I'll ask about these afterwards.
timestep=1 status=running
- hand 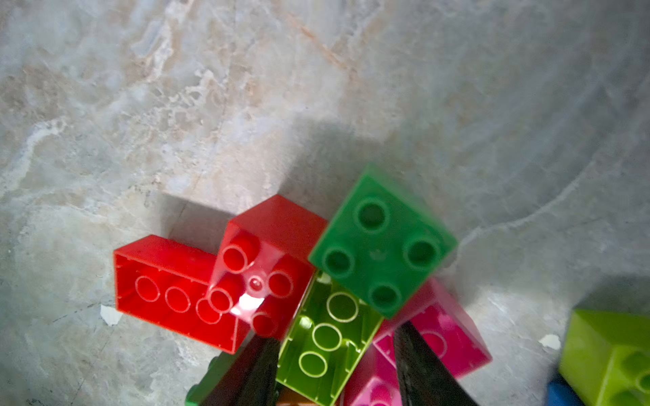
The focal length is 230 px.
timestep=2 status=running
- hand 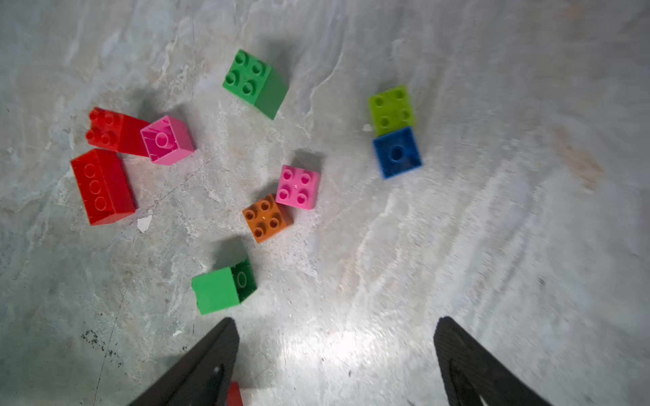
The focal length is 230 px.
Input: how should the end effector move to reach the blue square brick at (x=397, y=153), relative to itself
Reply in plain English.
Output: Estimate: 5.3 cm right, 3.6 cm up and 12.3 cm forward.
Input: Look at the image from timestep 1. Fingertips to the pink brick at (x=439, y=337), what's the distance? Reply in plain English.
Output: 4.1 cm from the fingertips.
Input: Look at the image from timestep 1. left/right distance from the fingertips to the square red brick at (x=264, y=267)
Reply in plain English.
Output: For the square red brick at (x=264, y=267): 2.5 cm left.
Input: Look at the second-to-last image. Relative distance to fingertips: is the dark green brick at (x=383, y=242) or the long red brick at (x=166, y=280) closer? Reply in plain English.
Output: The dark green brick is the nearer one.
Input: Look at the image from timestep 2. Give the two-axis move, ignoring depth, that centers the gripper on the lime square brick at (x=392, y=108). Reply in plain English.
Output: It needs 4.8 cm right and 6.7 cm up.
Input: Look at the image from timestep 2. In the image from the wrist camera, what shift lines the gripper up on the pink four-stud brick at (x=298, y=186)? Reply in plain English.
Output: The offset is 3.0 cm left and 0.9 cm up.
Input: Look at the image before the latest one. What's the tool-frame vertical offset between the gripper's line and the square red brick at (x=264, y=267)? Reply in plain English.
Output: 3.0 cm up.
